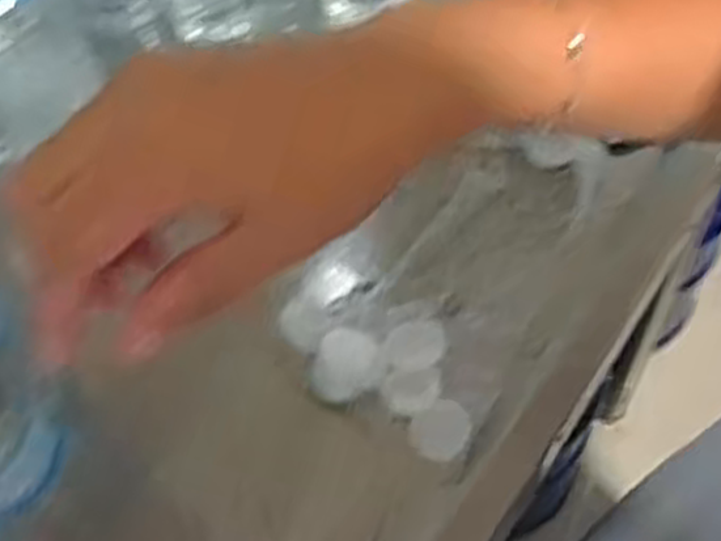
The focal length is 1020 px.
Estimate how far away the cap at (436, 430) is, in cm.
55.1
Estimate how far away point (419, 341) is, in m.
0.57
